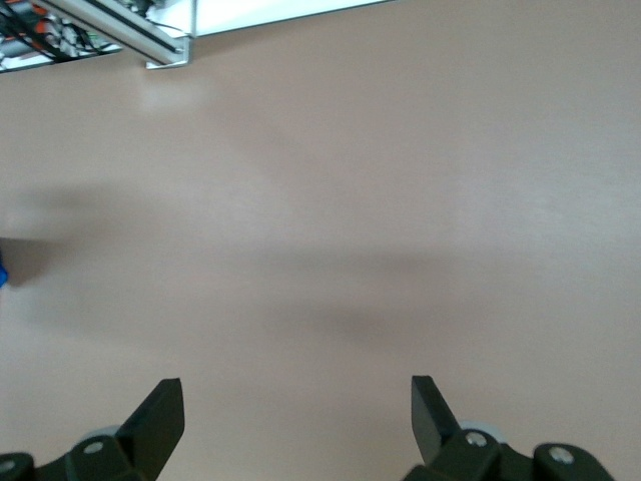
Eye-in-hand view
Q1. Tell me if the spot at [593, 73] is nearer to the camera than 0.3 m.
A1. No

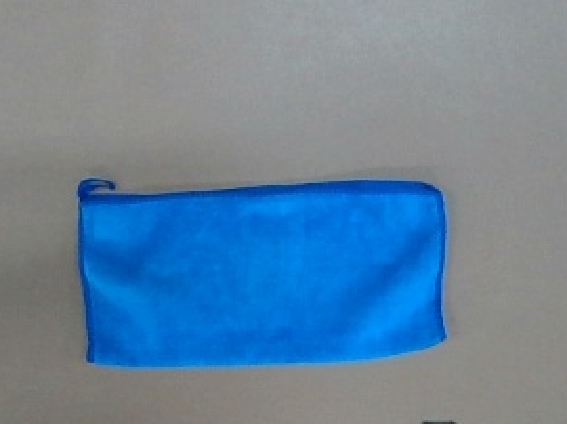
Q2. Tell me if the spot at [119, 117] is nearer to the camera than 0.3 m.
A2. No

